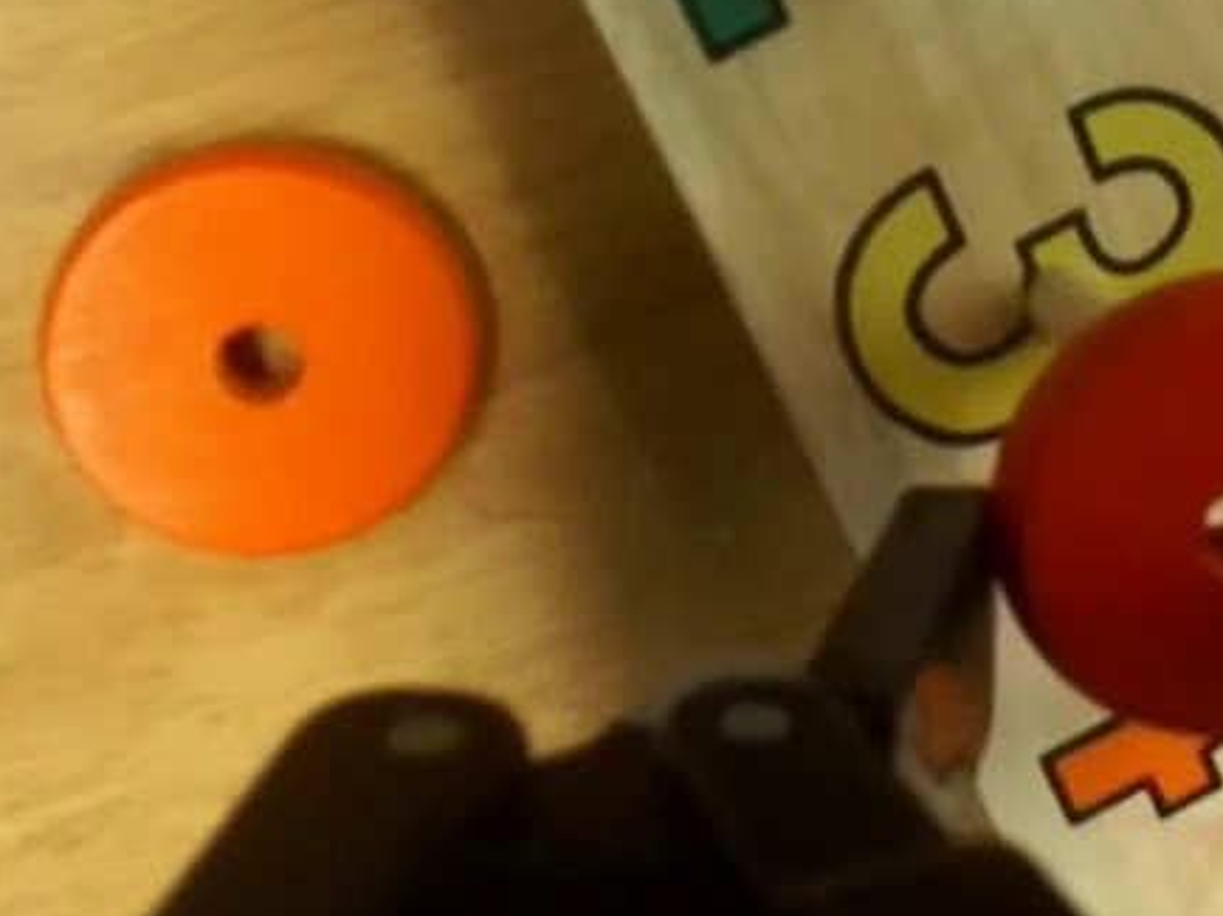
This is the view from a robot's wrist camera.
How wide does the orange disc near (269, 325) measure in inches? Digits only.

1.5

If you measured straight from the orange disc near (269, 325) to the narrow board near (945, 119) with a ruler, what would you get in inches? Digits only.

2.4

